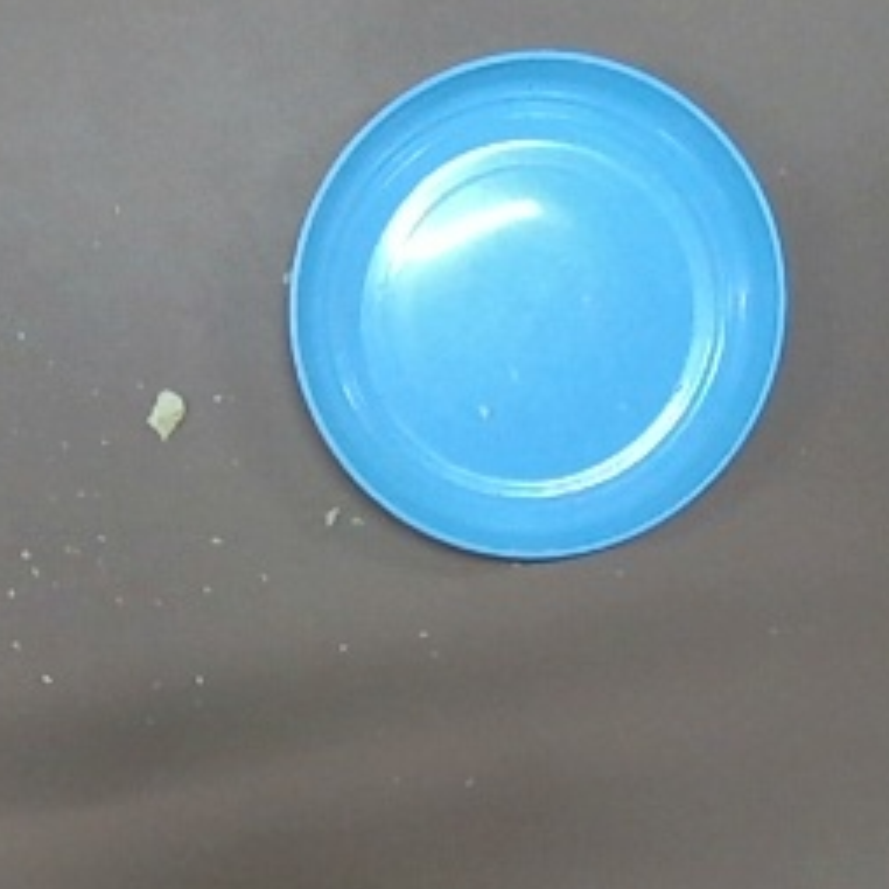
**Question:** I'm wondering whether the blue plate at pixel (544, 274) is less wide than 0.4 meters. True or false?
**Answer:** True.

